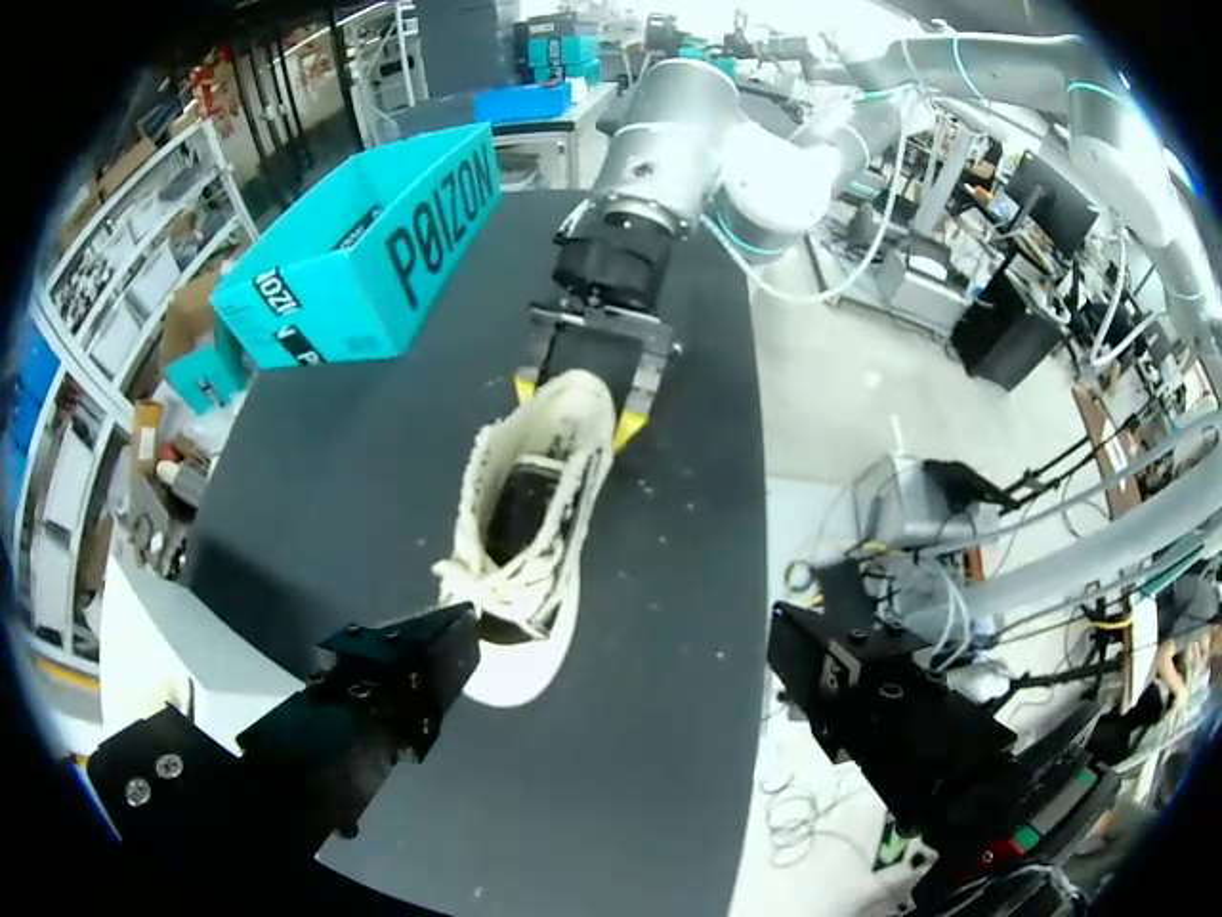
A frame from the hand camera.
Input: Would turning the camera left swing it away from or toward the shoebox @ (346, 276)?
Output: Toward
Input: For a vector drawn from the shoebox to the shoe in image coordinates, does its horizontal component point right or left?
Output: Right
